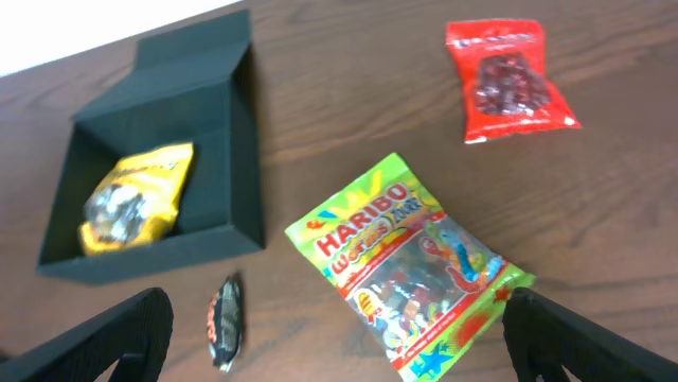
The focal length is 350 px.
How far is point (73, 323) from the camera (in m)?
0.370
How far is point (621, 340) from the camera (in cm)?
6.5
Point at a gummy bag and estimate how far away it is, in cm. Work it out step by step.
Location: (417, 276)
Edges: (335, 194), (475, 335)
Span in pixels = sqrt((475 - 335)^2 + (335 - 194)^2) = 199 px
Physical span ≈ 18.0 cm
Depth = focal length * physical span / span in pixels = 350 * 18.0 / 199 = 31.7 cm
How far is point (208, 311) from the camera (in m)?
0.350
